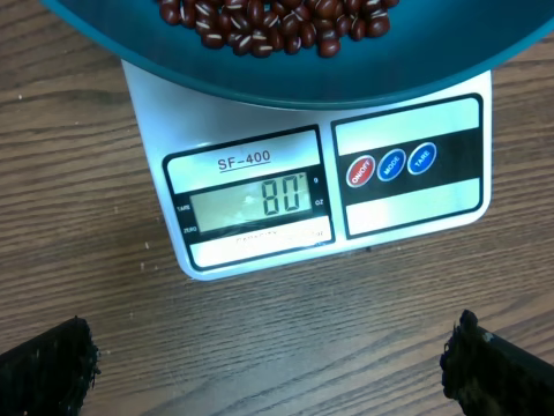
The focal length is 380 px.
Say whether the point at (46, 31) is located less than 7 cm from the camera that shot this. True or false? False.
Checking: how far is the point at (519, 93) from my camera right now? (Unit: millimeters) Around 187 mm.
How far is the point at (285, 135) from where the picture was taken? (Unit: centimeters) Around 16.3 cm.
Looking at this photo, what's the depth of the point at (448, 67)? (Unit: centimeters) Around 8.9 cm.
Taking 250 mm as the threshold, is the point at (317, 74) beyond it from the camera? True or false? False.
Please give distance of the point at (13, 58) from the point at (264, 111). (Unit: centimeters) Around 11.7 cm.
